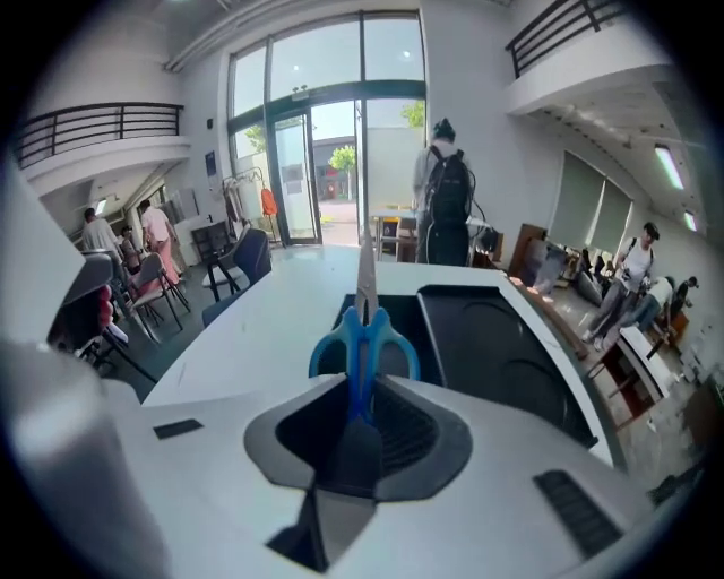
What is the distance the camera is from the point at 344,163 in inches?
95.17

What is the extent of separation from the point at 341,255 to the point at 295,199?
4.552ft

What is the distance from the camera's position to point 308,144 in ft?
7.34

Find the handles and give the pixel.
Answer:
(364, 329)

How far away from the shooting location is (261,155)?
2309 millimetres

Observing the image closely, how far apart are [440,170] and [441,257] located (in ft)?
2.09

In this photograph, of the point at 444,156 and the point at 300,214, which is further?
the point at 300,214

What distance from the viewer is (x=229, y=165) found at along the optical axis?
7.498 ft

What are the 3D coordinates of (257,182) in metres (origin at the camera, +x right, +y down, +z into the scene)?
(-1.996, -2.025, 2.536)

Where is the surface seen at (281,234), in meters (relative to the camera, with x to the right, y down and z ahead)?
(-1.675, -1.142, 3.107)

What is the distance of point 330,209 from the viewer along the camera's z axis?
113.16 inches

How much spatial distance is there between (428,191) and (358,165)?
1917 millimetres

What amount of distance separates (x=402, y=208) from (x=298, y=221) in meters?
1.95

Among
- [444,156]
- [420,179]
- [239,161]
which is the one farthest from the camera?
[239,161]

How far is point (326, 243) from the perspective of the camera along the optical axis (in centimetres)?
324.7

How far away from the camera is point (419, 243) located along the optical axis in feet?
4.81

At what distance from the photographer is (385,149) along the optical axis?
224.5 cm

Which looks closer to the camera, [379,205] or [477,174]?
[477,174]
